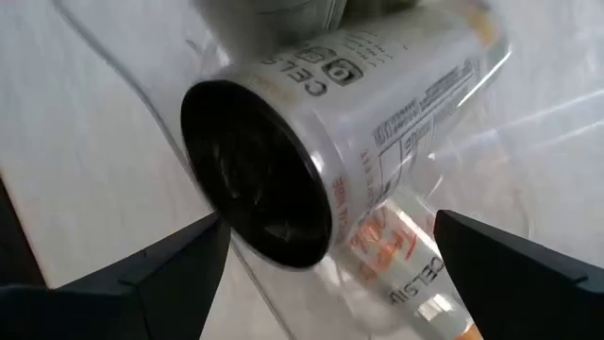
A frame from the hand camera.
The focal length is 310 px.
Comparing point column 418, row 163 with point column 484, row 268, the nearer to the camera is point column 484, row 268.
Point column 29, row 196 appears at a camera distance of 20 cm.
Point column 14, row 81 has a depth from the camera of 19 cm.
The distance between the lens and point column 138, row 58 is 20 cm.
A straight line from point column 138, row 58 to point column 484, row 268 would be 22 cm long.
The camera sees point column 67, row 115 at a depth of 20 cm.
